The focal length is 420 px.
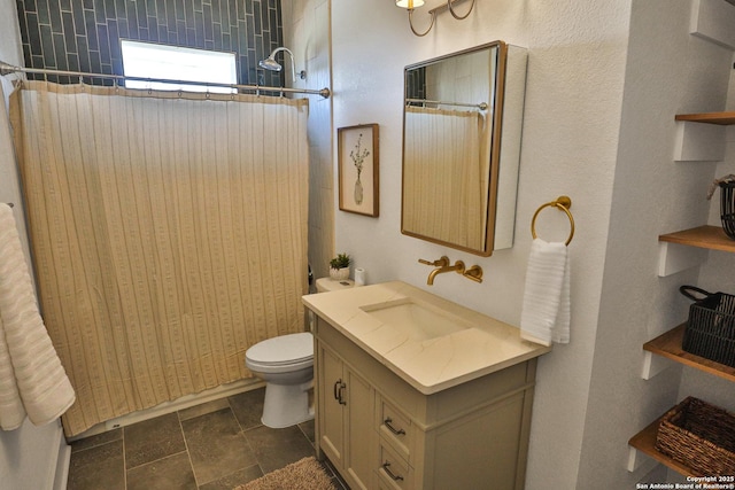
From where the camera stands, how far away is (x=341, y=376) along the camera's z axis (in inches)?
69.2

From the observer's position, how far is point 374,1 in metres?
2.12

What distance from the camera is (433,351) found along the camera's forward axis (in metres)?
1.39

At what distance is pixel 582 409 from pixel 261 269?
77.4 inches

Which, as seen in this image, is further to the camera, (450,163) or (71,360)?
(71,360)

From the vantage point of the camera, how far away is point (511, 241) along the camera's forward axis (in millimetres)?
1543

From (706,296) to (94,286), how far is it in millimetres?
2778

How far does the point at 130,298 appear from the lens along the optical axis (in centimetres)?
238

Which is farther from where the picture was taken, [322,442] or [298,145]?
[298,145]

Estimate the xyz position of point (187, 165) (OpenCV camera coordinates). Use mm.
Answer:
(-1020, -450, 2410)

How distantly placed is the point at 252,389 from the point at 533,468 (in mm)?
1879

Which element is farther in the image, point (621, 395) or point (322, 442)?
point (322, 442)

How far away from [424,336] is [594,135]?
101 cm

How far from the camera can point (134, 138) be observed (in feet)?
7.42

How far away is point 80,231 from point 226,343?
104 cm

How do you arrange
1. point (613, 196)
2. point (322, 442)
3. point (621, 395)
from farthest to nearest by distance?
point (322, 442)
point (621, 395)
point (613, 196)

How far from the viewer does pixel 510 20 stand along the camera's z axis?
1446 millimetres

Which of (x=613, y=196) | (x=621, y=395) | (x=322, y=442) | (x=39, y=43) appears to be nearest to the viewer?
(x=613, y=196)

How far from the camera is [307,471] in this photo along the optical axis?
6.75ft

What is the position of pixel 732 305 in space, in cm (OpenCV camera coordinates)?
(121, 20, 141)

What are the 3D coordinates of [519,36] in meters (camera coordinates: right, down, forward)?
(0.51, -0.70, 1.43)

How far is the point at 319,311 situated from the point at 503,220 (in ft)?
2.66

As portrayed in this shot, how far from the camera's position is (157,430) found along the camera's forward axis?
95.3 inches
